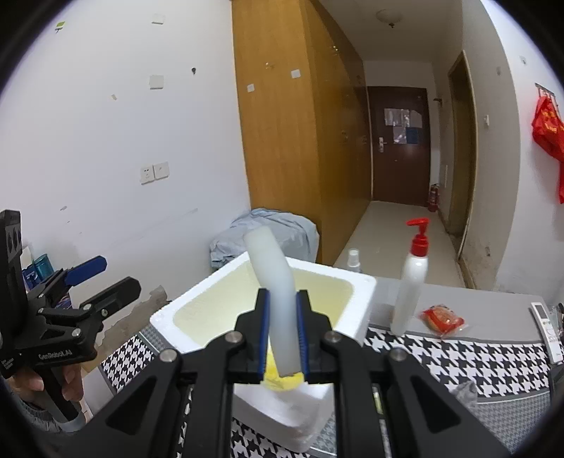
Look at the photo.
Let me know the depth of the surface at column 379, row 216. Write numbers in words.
Two hundred eighty-eight centimetres
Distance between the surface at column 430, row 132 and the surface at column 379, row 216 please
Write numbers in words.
One hundred seventy-four centimetres
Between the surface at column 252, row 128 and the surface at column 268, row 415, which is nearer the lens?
The surface at column 268, row 415
